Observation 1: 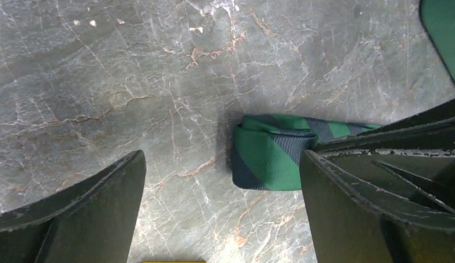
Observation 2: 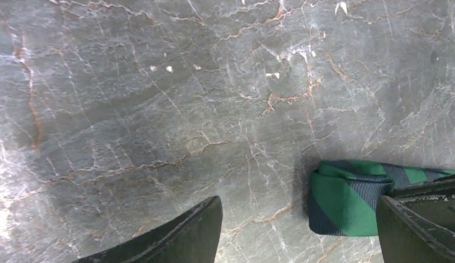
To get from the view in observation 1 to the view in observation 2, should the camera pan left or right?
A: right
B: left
B
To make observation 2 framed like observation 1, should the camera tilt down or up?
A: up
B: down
B
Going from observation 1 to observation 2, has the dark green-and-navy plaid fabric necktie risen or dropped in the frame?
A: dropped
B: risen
A
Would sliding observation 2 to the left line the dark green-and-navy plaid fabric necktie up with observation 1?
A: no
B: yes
B
